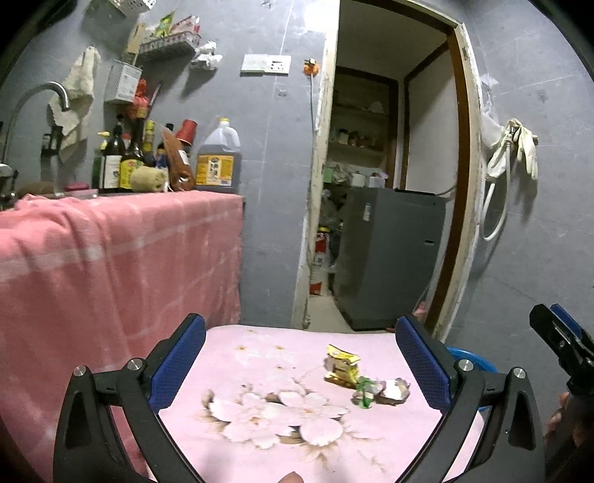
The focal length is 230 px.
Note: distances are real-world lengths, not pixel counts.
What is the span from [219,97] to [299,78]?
28.6 cm

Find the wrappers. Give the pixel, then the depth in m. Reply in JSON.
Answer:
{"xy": [343, 366], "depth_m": 0.299}

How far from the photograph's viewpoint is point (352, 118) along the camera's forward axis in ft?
6.006

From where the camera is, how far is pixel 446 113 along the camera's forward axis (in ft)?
3.483

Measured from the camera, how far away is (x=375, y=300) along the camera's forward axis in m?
1.244

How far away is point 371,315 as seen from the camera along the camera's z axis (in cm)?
127.5

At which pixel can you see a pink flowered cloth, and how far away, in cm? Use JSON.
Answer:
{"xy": [260, 438], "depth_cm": 19.1}

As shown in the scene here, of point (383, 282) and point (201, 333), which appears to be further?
point (383, 282)

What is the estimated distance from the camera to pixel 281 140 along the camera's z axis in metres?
0.687

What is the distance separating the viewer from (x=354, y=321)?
1286 millimetres

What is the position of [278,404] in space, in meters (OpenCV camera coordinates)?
(-0.025, 0.204, 0.251)

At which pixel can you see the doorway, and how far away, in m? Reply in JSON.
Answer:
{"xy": [390, 167], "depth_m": 1.856}

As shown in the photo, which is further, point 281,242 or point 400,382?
point 281,242

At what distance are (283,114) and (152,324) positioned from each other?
0.708 m

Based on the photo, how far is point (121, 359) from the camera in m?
0.150

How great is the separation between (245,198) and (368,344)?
570 millimetres

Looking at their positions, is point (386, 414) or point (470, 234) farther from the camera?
point (470, 234)

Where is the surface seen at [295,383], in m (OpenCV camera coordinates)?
(-0.003, 0.199, 0.300)

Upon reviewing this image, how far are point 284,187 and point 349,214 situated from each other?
85.2 centimetres

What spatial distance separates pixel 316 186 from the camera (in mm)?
737
